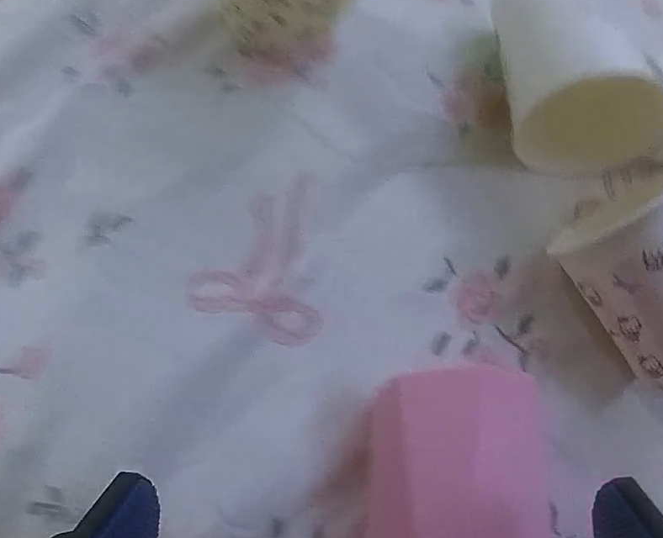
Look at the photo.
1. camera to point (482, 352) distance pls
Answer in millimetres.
187mm
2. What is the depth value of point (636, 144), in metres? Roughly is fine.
0.19m
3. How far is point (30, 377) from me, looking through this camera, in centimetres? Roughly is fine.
16cm
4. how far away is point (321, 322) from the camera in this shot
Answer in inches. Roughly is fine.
7in
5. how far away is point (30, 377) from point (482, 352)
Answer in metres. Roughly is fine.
0.17m
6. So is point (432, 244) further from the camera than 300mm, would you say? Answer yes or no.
no
